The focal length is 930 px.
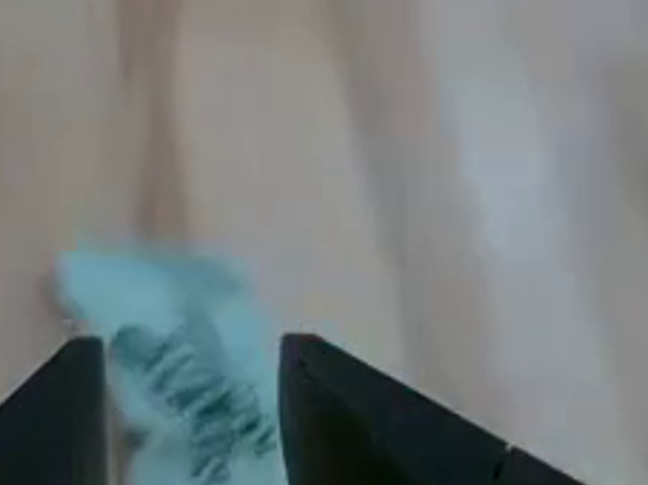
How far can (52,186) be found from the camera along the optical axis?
6.00 inches

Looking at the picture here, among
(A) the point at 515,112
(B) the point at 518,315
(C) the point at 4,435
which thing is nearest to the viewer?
(C) the point at 4,435

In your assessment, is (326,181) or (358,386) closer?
(358,386)

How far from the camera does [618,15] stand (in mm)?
247

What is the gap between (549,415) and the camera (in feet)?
0.608

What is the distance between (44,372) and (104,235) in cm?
6.4

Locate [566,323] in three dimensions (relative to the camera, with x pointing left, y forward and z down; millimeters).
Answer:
(-45, 197, 16)

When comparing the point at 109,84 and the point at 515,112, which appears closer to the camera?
the point at 109,84

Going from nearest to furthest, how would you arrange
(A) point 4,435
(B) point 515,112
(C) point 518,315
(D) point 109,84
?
(A) point 4,435 < (D) point 109,84 < (C) point 518,315 < (B) point 515,112

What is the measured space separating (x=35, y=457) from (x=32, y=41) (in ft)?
0.357

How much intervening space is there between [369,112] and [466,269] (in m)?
0.036

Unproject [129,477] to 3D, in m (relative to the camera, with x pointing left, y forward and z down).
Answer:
(0.029, 0.137, 0.035)

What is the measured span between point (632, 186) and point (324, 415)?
5.88 inches

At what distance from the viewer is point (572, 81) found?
228mm

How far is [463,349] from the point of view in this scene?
0.182 meters

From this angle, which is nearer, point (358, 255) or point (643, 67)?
point (358, 255)

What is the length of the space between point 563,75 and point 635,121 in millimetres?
20

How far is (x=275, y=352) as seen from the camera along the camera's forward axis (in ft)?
0.526

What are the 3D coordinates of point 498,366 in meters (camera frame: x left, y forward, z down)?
(-0.031, 0.184, 0.023)

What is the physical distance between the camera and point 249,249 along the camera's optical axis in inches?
6.58

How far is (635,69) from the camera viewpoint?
0.789 ft

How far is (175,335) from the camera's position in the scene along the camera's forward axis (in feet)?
0.493

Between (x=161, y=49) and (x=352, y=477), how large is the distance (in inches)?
4.34
